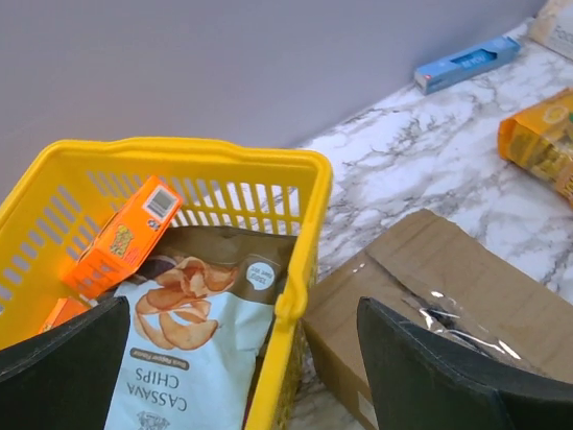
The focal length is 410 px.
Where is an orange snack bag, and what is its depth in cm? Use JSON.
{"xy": [115, 255], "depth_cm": 37.4}
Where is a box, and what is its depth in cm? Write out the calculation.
Position in the image: (486, 56)
Edge pixels: (416, 83), (519, 44)
Span in pixels = √((519 - 416)² + (83 - 44)²) = 110 px
Physical span ≈ 17.6 cm
Depth = focal length · physical span / span in pixels = 410 · 17.6 / 110 = 65.6 cm
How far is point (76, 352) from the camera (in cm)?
10.8
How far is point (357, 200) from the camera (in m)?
0.61
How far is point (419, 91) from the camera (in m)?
0.71
